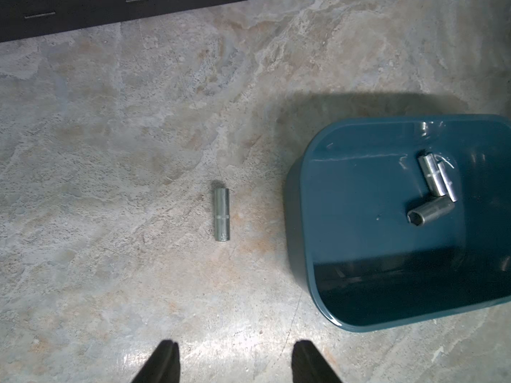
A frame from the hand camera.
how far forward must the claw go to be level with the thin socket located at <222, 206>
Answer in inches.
5.8 in

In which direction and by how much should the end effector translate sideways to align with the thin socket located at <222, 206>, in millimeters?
left 13 mm

